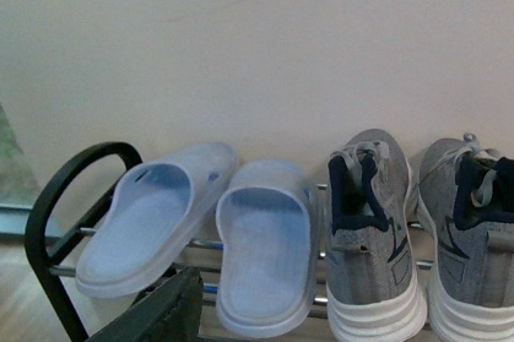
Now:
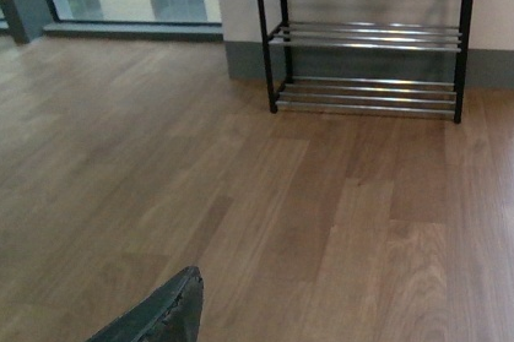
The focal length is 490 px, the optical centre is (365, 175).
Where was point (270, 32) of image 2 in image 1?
hidden
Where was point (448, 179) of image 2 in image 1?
hidden
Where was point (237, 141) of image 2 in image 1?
hidden
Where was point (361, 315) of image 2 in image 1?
hidden
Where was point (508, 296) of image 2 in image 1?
hidden
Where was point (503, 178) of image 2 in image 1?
hidden
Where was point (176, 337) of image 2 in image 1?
on the gripper
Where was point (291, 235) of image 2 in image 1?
hidden
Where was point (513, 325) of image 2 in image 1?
out of view
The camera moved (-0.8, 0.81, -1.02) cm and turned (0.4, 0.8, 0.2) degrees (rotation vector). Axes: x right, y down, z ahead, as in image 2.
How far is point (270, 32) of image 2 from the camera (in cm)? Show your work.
Match in image 1: hidden, so can't triangulate
Depth by eye ≈ 142.8 cm
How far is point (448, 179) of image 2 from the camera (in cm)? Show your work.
Match in image 1: hidden, so can't triangulate
Depth by eye ≈ 107.7 cm
